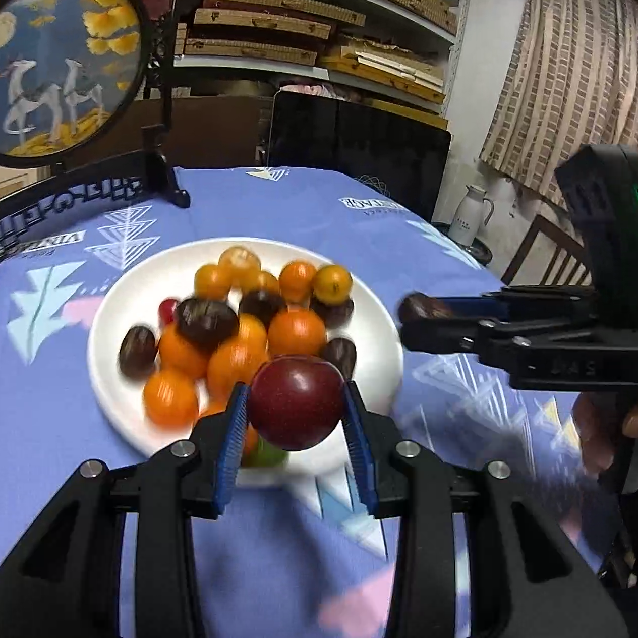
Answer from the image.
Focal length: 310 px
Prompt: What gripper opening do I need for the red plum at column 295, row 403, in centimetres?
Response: 3.5

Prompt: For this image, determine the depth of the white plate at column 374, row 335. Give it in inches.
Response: 10.9

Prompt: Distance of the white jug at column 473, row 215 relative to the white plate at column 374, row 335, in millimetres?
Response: 1340

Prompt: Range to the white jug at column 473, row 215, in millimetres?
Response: 1249

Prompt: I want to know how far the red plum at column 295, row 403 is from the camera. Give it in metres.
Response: 0.101

